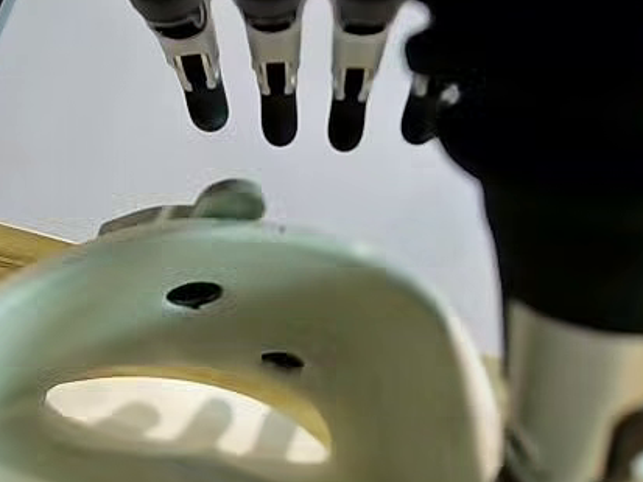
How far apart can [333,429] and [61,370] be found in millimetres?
75

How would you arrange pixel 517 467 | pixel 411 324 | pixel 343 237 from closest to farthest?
pixel 517 467 → pixel 411 324 → pixel 343 237

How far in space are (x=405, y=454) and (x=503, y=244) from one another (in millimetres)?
85

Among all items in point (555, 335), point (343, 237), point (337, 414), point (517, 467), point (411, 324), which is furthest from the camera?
point (343, 237)

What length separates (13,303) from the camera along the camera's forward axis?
9.4 cm

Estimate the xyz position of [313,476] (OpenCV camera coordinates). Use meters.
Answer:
(-0.002, 0.071, 0.149)

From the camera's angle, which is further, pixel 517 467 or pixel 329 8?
pixel 329 8

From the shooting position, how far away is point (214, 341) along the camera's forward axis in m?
0.130

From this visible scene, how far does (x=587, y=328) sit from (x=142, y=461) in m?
0.124

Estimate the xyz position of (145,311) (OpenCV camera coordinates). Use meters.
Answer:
(-0.041, 0.016, 0.115)

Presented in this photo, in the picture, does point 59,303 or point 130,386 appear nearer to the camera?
point 59,303

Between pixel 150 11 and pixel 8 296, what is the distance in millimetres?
61

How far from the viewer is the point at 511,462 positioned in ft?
0.288

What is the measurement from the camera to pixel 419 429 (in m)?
0.121

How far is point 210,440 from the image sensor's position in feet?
0.487

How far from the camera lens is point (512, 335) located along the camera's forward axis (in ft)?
0.235

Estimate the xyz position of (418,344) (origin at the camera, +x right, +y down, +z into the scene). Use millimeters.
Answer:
(22, 24, 111)

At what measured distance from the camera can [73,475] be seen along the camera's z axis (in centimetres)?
12.8

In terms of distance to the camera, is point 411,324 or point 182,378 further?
point 182,378

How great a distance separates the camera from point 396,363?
0.388 ft

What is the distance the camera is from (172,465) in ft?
0.463

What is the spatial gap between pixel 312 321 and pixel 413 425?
1.44 inches

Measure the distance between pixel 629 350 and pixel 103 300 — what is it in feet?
0.313
